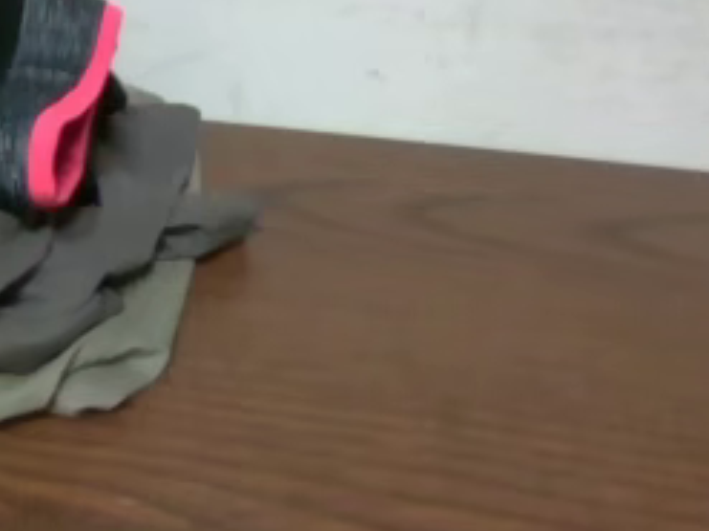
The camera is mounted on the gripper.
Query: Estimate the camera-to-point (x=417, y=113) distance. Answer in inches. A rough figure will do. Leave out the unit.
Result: 24
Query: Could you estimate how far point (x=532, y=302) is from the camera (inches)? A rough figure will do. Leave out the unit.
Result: 18
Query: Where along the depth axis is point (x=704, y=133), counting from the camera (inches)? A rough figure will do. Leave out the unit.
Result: 25
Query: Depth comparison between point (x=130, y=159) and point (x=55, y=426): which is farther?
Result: point (x=130, y=159)
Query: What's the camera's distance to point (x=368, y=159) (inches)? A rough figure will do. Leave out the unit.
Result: 23
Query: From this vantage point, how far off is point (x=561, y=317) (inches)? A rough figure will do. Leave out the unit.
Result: 18
